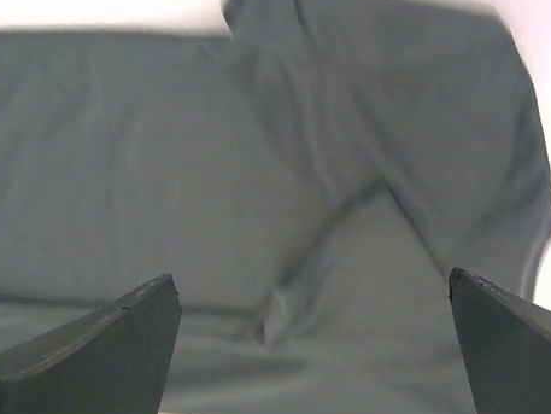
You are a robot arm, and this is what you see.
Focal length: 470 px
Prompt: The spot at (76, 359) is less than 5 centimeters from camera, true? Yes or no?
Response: No

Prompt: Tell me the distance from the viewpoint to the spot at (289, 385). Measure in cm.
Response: ~39.4 centimeters

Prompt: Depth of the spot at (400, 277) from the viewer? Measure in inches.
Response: ~13.9 inches

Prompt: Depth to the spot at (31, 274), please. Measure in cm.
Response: ~43.5 centimeters

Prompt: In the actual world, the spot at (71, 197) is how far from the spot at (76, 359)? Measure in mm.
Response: ~348 millimeters

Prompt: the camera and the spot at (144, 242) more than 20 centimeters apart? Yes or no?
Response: Yes

